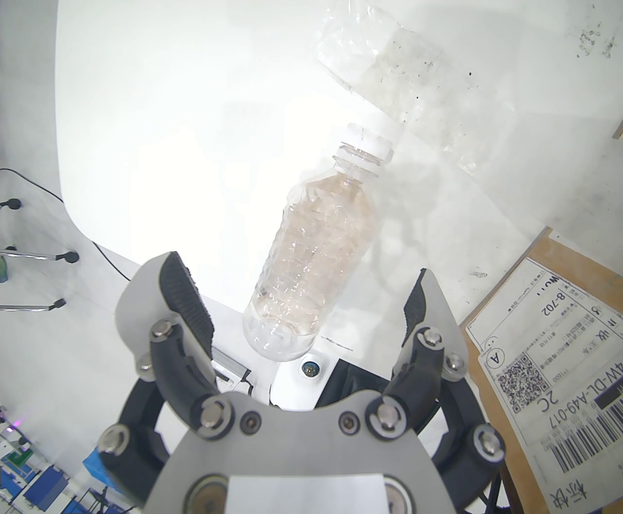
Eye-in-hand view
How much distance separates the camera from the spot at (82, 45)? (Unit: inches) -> 7.0 inches
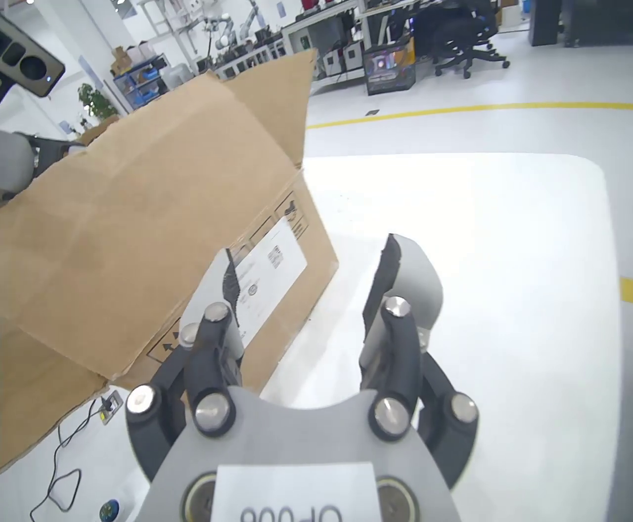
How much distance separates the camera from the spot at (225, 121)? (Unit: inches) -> 7.9 inches
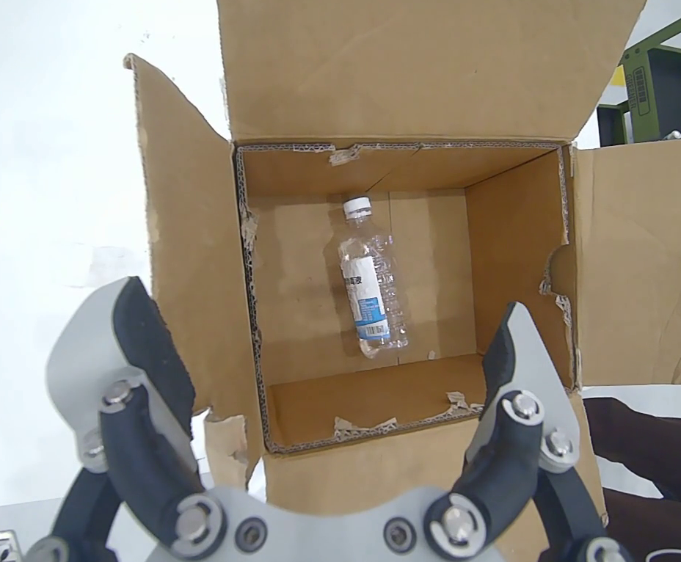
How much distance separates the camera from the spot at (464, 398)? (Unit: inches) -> 12.9 inches
